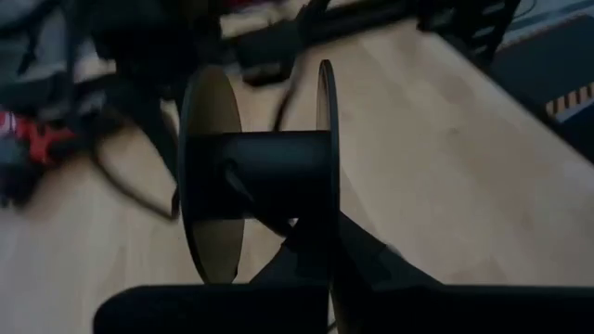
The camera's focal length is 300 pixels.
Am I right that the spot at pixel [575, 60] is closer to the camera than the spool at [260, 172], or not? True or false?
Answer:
false
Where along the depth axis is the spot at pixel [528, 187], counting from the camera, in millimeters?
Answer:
317
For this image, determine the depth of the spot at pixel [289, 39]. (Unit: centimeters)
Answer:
22
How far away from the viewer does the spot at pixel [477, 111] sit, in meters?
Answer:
0.38
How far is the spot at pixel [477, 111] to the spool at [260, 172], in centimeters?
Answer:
38
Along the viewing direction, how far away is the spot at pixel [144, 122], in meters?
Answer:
0.21
